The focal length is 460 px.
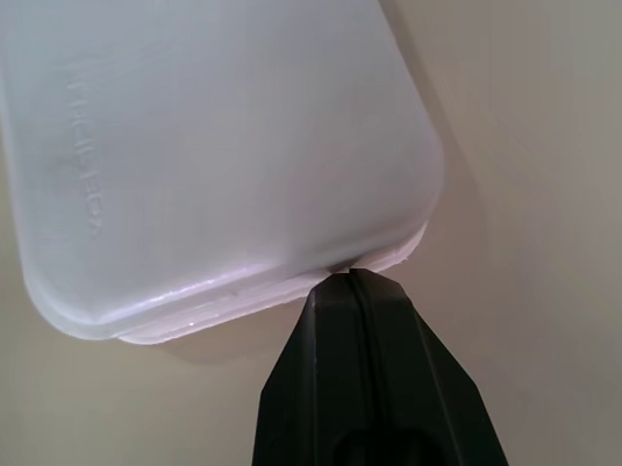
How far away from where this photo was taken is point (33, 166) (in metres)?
0.091

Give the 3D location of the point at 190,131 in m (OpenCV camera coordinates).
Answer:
(-0.024, -0.020, 0.092)

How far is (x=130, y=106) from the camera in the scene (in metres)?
0.094

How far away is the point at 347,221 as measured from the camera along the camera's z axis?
86 mm

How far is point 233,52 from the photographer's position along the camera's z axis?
0.315 ft

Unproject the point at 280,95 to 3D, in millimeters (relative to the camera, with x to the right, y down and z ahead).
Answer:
(-6, -28, 93)

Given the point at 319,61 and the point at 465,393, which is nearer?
the point at 465,393

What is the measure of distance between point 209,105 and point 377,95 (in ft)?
0.111

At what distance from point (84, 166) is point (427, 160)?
0.067 meters

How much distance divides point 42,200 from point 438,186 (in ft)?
0.253

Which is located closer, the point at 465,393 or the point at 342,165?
the point at 465,393

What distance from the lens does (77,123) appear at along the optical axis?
0.306 ft

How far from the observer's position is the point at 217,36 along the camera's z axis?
9.7 cm

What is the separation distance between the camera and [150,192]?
0.291ft

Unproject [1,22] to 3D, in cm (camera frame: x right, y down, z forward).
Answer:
(-6.7, -4.5, 9.9)

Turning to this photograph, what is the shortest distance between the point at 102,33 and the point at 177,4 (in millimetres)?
17

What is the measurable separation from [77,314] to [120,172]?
0.092ft

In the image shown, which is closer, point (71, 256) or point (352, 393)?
point (352, 393)

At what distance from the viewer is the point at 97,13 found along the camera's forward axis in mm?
99

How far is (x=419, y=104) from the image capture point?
93 millimetres
